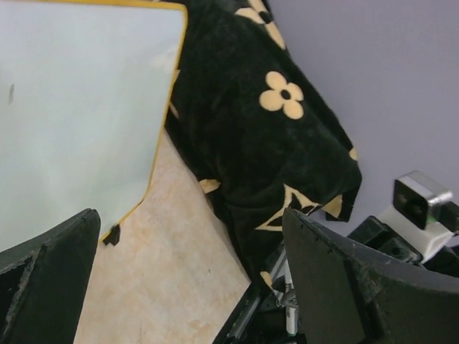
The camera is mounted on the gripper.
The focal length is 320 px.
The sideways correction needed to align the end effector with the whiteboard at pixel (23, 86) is 4.0 inches to the left.
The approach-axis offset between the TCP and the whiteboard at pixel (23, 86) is 3.3 inches.
